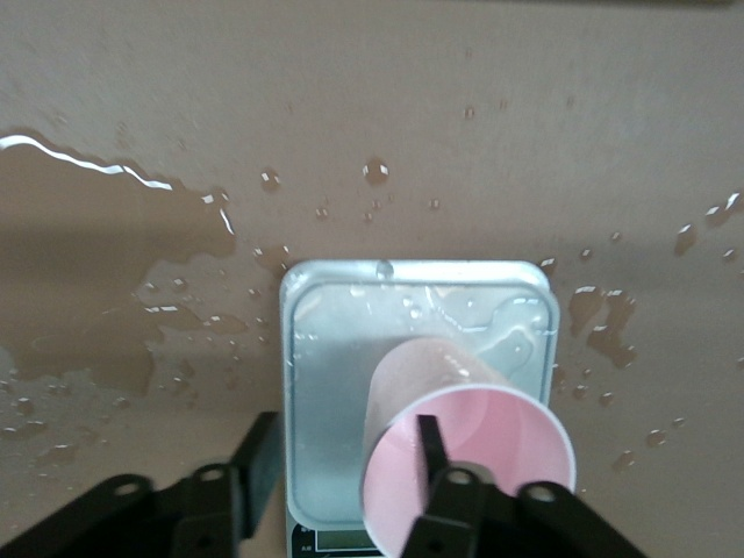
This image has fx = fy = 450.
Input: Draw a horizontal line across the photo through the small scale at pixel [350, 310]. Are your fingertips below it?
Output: Yes.
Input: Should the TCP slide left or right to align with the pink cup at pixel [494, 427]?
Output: Looks like right.
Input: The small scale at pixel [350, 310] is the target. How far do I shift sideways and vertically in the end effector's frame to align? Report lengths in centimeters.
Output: It's 0.2 cm left and 4.4 cm up in the gripper's frame.
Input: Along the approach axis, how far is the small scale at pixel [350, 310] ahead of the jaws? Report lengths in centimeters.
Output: 6.3 cm forward.
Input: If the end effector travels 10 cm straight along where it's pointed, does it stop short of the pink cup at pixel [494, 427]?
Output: no
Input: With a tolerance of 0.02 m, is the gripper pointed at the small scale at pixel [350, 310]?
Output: no
